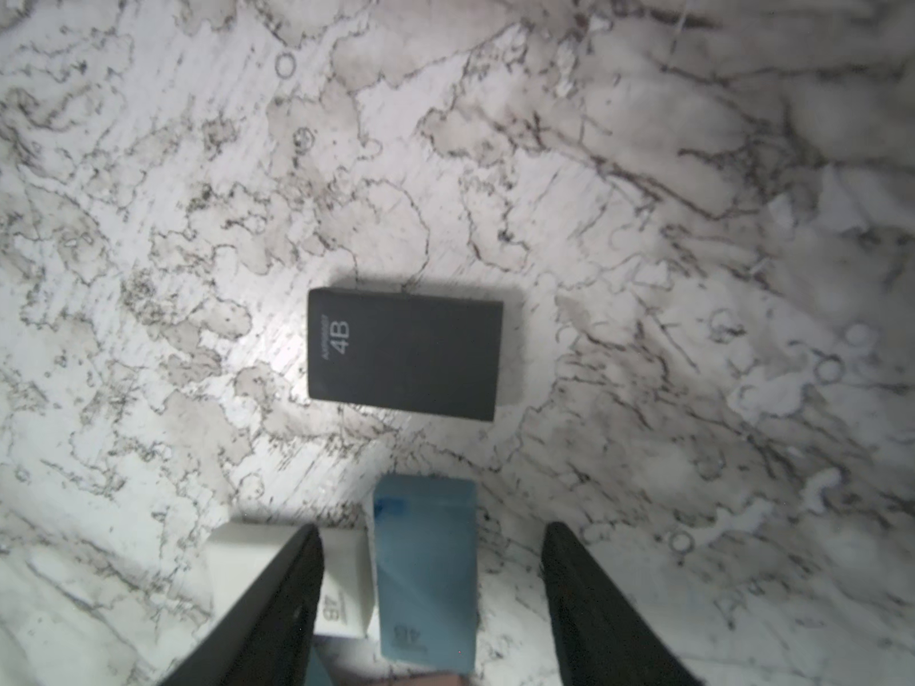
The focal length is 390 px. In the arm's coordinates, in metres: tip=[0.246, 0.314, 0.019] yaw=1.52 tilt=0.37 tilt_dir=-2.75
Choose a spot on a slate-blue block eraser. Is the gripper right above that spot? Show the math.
Slate-blue block eraser: at (423, 508)
Going straight down, the gripper lands at: (437, 551)
Error right in the picture ≈ -0.004 m
Error up in the picture ≈ 0.011 m
Picture right, in the arm's axes = (cos(yaw), sin(yaw)) = (cos(1.52), sin(1.52)) = (0.051, 0.999)
Picture up, in the arm's axes = (-sin(yaw), cos(yaw)) = (-0.999, 0.051)
Move = error right × picture right + error up × picture up = -0.004 × (0.051, 0.999) + 0.011 × (-0.999, 0.051) = (-0.011, -0.003) m
New position = tip + move = (0.246, 0.314) + (-0.011, -0.003) = (0.235, 0.311) m
Length of the move = √((-0.011)² + (-0.003)²) = 0.011 m
Lined up (within 0.02 m)? 0.011 < 0.02, so yes
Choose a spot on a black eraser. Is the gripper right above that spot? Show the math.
Black eraser: at (400, 351)
Going straight down, the gripper lands at: (437, 551)
Error right in the picture ≈ -0.008 m
Error up in the picture ≈ 0.048 m
Picture right, in the arm's axes = (cos(yaw), sin(yaw)) = (cos(1.52), sin(1.52)) = (0.051, 0.999)
Picture up, in the arm's axes = (-sin(yaw), cos(yaw)) = (-0.999, 0.051)
Move = error right × picture right + error up × picture up = -0.008 × (0.051, 0.999) + 0.048 × (-0.999, 0.051) = (-0.048, -0.006) m
New position = tip + move = (0.246, 0.314) + (-0.048, -0.006) = (0.198, 0.308) m
Length of the move = √((-0.048)² + (-0.006)²) = 0.048 m
Lined up (within 0.02 m)? 0.048 ≥ 0.02, so no
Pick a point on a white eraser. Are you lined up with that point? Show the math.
White eraser: at (244, 546)
Going straight down, the gripper lands at: (437, 551)
Error right in the picture ≈ -0.053 m
Error up in the picture ≈ -0.005 m
Picture right, in the arm's axes = (cos(yaw), sin(yaw)) = (cos(1.52), sin(1.52)) = (0.051, 0.999)
Picture up, in the arm's axes = (-sin(yaw), cos(yaw)) = (-0.999, 0.051)
Move = error right × picture right + error up × picture up = -0.053 × (0.051, 0.999) + (-0.005) × (-0.999, 0.051) = (0.002, -0.053) m
New position = tip + move = (0.246, 0.314) + (0.002, -0.053) = (0.248, 0.261) m
Length of the move = √(0.002² + (-0.053)²) = 0.053 m
Lined up (within 0.02 m)? 0.053 ≥ 0.02, so no
